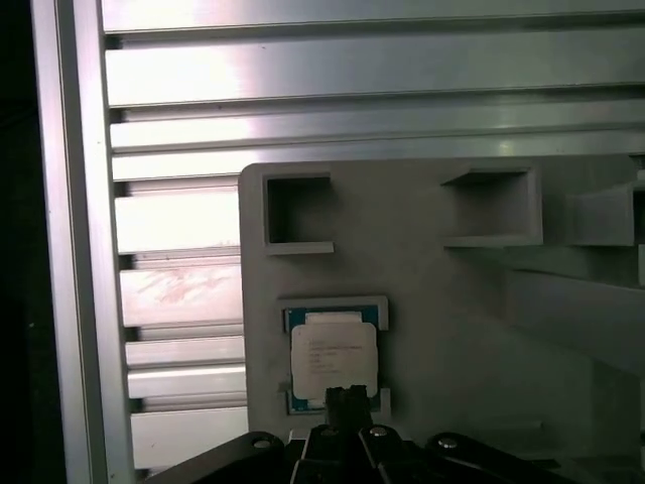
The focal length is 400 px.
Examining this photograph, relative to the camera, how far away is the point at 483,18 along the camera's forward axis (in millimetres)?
218

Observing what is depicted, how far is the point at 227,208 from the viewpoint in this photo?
21.8 cm

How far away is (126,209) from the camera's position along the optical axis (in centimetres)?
21.7

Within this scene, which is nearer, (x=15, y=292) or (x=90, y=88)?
(x=90, y=88)

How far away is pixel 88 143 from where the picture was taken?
0.706ft

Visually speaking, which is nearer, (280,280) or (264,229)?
(264,229)

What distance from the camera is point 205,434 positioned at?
22.0cm

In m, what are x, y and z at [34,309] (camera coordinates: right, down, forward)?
(-0.747, 0.161, 1.029)

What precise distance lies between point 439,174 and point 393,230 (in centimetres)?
3.9

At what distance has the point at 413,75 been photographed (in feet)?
0.715

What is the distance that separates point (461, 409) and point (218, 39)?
9.55 inches

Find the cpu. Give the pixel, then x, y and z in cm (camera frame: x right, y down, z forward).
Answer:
(334, 354), at (0.6, 5.3, 19.9)

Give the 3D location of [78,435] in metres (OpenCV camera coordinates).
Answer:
(-0.134, 0.103, 0.218)

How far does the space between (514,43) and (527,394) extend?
19.4 centimetres

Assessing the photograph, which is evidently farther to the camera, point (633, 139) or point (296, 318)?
point (633, 139)

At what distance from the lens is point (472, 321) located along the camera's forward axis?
8.51 inches

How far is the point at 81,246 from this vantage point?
21.7cm

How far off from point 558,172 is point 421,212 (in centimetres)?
7.9
